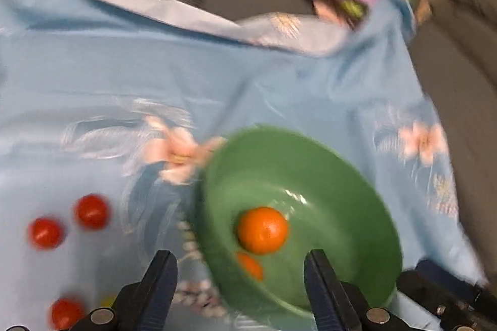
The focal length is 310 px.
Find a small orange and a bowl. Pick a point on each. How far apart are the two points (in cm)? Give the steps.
Small orange: at (261, 230), depth ≈ 28.1 cm
Bowl: at (335, 212), depth ≈ 36.0 cm
Gap in the image plane ≈ 9.3 cm
Depth gap = 36.0 - 28.1 = 7.9 cm
Straight-line distance = √(gap in the image plane² + depth gap²) = √(9.3² + 7.9²) = 12.2 cm
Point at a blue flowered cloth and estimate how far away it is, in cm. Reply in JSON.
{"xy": [6, 77], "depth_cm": 28.6}
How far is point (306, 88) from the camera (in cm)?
59.5
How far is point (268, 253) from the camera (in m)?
0.291
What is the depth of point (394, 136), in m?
0.632
